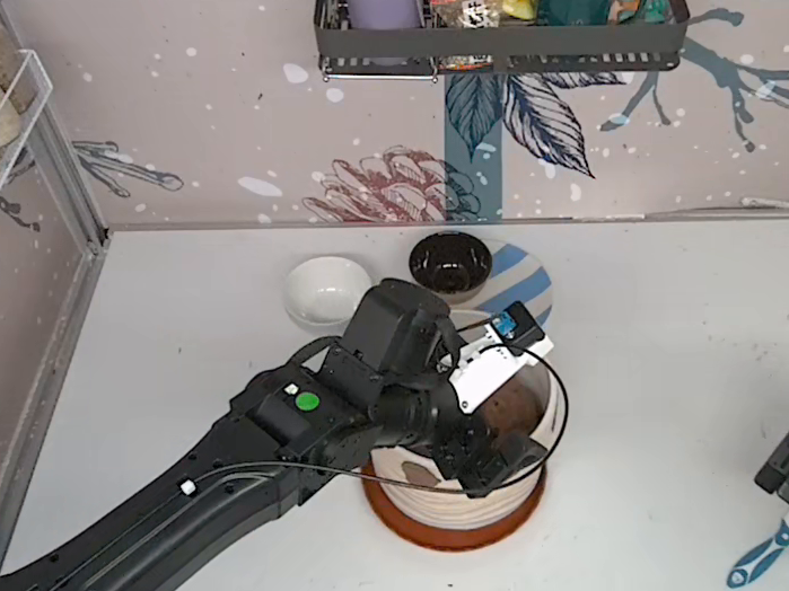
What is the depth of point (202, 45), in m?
1.075
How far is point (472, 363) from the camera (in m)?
0.649
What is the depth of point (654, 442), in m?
0.992
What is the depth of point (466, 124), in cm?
117.9
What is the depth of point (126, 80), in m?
1.103
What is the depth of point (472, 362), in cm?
64.8
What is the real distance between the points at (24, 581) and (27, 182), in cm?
82.3
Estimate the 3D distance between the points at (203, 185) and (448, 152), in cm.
37.0
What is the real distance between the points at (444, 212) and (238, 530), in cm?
81.1
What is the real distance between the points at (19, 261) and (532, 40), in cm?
73.5
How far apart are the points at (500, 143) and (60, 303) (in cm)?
68.9
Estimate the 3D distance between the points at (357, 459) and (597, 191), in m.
0.799
